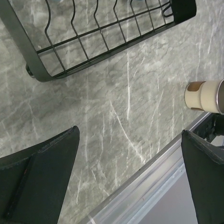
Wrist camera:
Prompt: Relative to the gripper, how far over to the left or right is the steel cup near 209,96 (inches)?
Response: 6.0 right

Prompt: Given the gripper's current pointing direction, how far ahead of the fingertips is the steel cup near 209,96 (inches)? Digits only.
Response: 7.4

